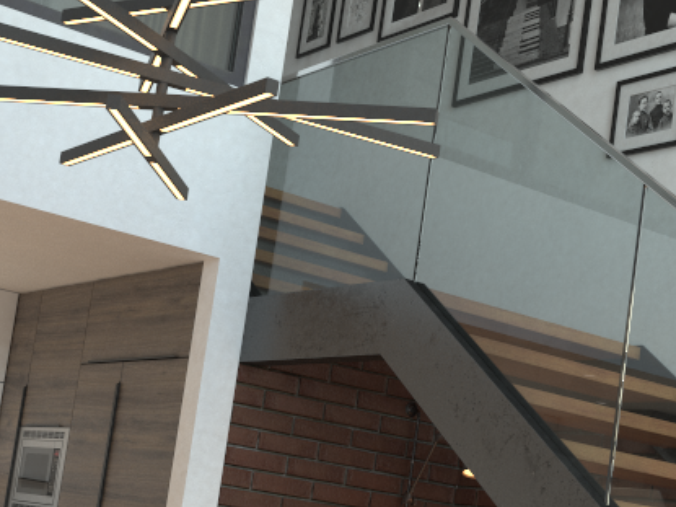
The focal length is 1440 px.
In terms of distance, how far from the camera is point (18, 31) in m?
2.69

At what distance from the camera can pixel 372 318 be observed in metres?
5.12

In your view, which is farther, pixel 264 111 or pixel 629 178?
pixel 629 178

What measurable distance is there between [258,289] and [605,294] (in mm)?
2004

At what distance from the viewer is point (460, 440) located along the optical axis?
4562mm

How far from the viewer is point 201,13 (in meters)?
5.93

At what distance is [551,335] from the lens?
14.4 ft

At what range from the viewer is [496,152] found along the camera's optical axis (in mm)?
4840

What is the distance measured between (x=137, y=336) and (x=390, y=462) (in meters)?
1.23

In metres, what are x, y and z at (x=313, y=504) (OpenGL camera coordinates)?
(-0.10, -1.05, -5.97)

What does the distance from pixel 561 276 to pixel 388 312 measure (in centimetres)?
81

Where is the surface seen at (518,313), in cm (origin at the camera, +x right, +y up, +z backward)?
(57, -19, -455)

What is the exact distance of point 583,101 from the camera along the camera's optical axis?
6.32 meters

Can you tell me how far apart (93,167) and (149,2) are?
9.00 feet

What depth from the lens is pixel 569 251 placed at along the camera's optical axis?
4424 mm

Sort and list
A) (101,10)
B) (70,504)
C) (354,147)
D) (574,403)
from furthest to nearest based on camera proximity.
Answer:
(70,504)
(354,147)
(574,403)
(101,10)

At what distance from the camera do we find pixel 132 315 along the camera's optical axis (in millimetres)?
6364

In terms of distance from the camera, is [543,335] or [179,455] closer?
[543,335]

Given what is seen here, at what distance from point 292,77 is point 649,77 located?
1459mm

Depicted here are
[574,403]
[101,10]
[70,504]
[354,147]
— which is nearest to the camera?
[101,10]

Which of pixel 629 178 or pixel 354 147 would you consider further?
pixel 354 147

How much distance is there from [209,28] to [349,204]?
1.01 meters

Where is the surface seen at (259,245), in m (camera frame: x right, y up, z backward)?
(-0.32, 0.03, -5.99)
